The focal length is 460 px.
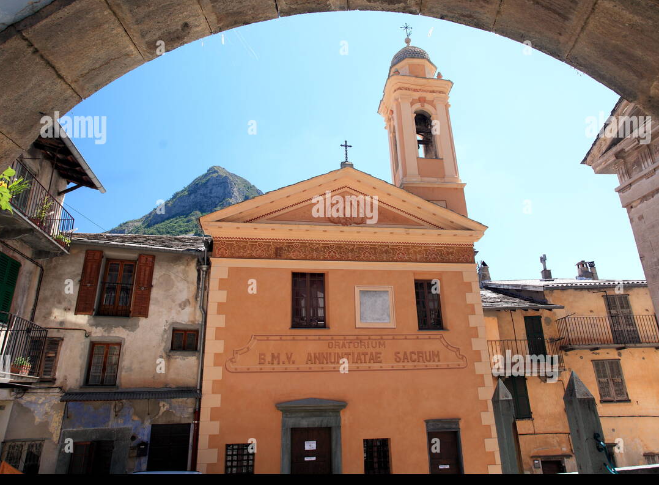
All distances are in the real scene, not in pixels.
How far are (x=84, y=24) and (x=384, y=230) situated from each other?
513 inches

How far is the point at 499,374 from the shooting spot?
64.6ft

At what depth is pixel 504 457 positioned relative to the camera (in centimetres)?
464

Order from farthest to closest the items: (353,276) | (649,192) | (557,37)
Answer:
1. (353,276)
2. (649,192)
3. (557,37)

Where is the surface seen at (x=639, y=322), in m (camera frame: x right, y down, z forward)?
(15.28, 3.94, 22.26)

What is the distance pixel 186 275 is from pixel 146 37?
43.5ft

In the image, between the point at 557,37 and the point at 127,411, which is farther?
the point at 127,411

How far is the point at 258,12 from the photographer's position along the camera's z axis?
243 centimetres

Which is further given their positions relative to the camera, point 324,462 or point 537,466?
point 537,466

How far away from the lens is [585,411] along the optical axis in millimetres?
4858

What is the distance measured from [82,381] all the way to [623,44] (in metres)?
14.9

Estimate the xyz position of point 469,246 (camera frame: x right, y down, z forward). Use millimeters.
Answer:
(4763, 147, 15555)

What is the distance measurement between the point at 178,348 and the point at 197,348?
0.54m

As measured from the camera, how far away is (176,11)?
227 cm

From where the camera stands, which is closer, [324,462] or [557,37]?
[557,37]

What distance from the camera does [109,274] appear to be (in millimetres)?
14646

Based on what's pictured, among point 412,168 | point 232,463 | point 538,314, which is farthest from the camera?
point 538,314

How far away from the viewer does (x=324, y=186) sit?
15403 millimetres

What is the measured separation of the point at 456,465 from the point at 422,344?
341 centimetres

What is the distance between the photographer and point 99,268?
47.3ft

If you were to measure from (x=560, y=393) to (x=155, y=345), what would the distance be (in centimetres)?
1723

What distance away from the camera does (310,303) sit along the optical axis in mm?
13905

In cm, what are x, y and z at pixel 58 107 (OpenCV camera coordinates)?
(-132, -66, 229)
